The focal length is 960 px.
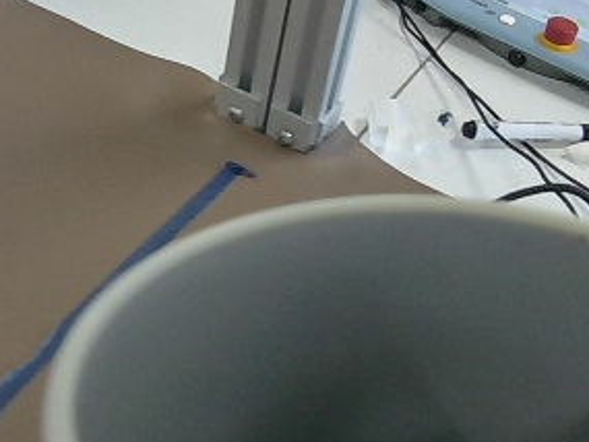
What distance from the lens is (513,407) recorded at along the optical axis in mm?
144

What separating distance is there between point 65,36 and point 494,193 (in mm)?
330

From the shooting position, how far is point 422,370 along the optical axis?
14.6cm

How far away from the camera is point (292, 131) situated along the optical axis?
52.9 cm

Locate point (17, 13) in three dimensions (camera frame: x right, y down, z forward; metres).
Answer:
(-0.177, -0.133, 0.603)

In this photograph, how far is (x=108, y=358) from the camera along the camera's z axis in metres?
0.116

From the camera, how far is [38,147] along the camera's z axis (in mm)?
510

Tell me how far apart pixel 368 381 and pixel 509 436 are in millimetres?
22

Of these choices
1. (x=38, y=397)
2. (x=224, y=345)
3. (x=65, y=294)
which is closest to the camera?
(x=224, y=345)

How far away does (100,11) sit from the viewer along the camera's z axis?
2.677ft

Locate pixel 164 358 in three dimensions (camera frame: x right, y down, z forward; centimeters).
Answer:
(-1.7, 1.8, 12.5)

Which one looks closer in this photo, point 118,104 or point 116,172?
point 116,172

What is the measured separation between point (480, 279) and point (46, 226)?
1.180ft

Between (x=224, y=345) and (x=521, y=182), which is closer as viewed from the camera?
(x=224, y=345)

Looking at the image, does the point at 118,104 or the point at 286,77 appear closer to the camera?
the point at 286,77

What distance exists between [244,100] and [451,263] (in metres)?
0.403

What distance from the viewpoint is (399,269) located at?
0.462 ft

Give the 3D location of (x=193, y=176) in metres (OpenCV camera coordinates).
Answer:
(-0.054, -0.024, 0.512)

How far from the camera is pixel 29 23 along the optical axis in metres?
0.595

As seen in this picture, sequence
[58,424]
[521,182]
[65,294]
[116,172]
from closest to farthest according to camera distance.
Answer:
1. [58,424]
2. [65,294]
3. [116,172]
4. [521,182]

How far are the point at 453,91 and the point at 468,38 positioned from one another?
9.7 cm

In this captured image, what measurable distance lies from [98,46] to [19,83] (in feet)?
0.200

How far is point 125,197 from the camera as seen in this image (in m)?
0.492
